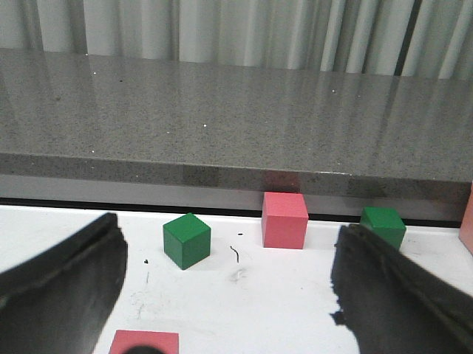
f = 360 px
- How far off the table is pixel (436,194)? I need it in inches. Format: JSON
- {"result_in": 2.6}
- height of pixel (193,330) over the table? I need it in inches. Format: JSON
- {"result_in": 0.0}
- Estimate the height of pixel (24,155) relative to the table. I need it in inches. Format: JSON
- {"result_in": 3.6}
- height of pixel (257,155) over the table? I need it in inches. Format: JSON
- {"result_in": 3.7}
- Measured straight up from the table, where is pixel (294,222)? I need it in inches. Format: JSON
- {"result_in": 2.0}
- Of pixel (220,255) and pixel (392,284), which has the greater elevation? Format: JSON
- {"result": "pixel (392,284)"}
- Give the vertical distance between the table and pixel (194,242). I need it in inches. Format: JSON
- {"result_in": 1.5}
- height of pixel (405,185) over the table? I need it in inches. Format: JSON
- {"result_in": 3.2}
